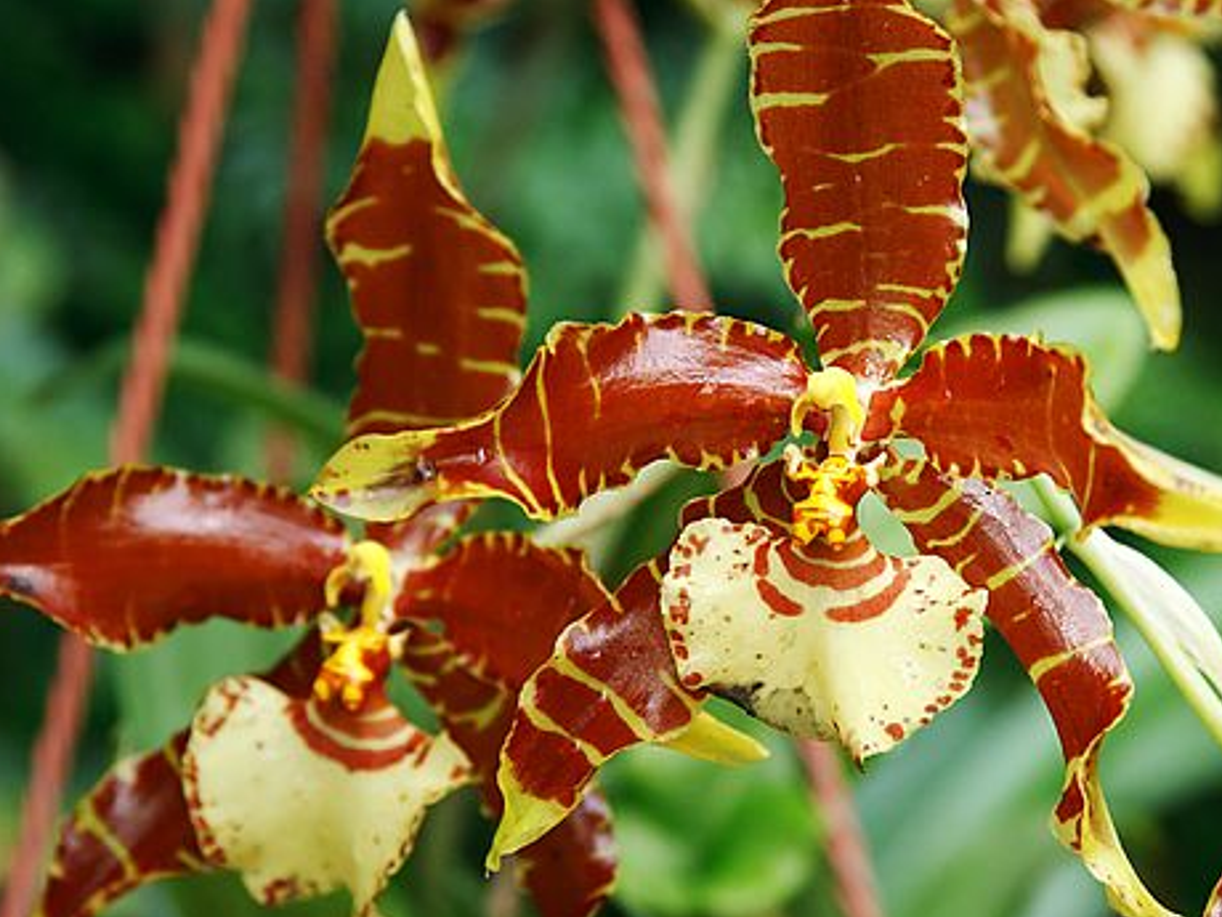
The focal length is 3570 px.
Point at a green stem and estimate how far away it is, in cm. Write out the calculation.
Pixel: (689, 152)
Edge pixels: (625, 314), (737, 19)
Apparent span = √((737 - 625)² + (314 - 19)²) = 316 px
Real span ≈ 4.4 cm
Depth = focal length · real span / apparent span = 3570 · 4.4 / 316 = 49.7 cm
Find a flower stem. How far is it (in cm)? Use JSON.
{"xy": [816, 753], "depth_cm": 47.9}
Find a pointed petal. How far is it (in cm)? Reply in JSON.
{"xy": [856, 115], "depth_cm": 37.3}
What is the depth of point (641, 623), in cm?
37.6
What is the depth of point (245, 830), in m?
0.40
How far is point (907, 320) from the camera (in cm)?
38.1
